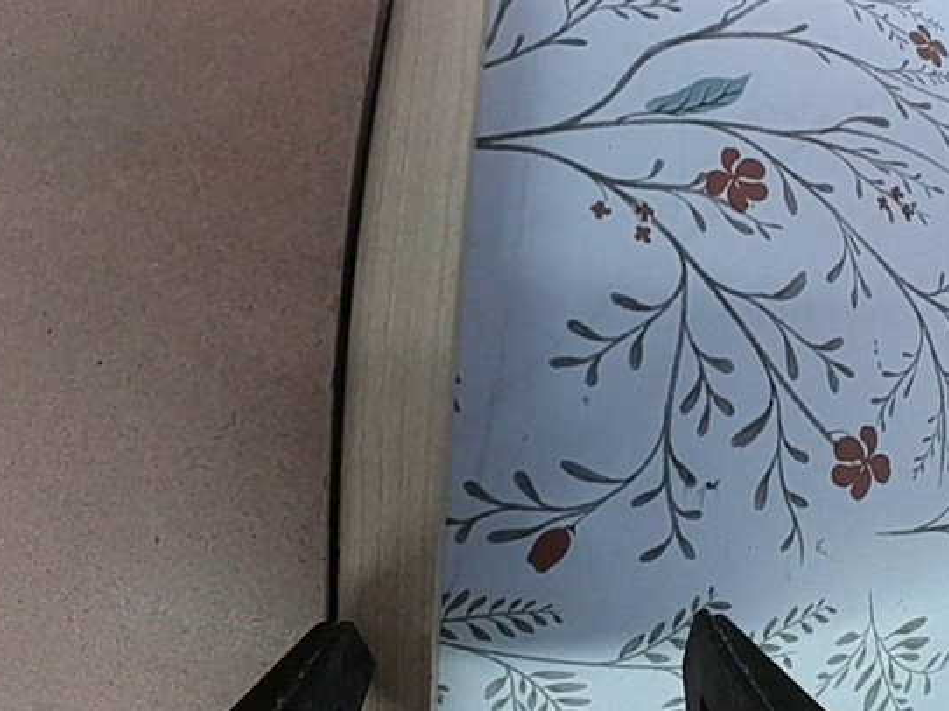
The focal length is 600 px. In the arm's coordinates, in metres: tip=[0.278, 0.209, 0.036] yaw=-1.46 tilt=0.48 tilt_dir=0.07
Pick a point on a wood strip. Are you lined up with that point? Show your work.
Wood strip: at (415, 191)
Where the gripper would land: (514, 591)
Offset right in the picture ≈ -0.017 m
Offset up in the picture ≈ 0.082 m
Picture right, in the arm's axes = (cos(yaw), sin(yaw)) = (cos(-1.46), sin(-1.46)) = (0.111, -0.994)
Picture up, in the arm's axes = (-sin(yaw), cos(yaw)) = (0.994, 0.111)
Move = offset right × picture right + offset up × picture up = -0.017 × (0.111, -0.994) + 0.082 × (0.994, 0.111) = (0.080, 0.026) m
Goal = tip + move = (0.278, 0.209) + (0.080, 0.026) = (0.358, 0.235) m
Length of the move = √(0.080² + 0.026²) = 0.084 m
Lined up (within 0.02 m)? 0.084 ≥ 0.02, so no
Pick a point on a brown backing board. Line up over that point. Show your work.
Brown backing board: at (154, 95)
Where the gripper would land: (514, 591)
Offset right in the picture ≈ -0.085 m
Offset up in the picture ≈ 0.116 m
Picture right, in the arm's axes = (cos(yaw), sin(yaw)) = (cos(-1.46), sin(-1.46)) = (0.111, -0.994)
Picture up, in the arm's axes = (-sin(yaw), cos(yaw)) = (0.994, 0.111)
Move = offset right × picture right + offset up × picture up = -0.085 × (0.111, -0.994) + 0.116 × (0.994, 0.111) = (0.106, 0.097) m
Goal = tip + move = (0.278, 0.209) + (0.106, 0.097) = (0.384, 0.306) m
Length of the move = √(0.106² + 0.097²) = 0.144 m
Lined up to begin with (within 0.02 m)? 0.144 ≥ 0.02, so no
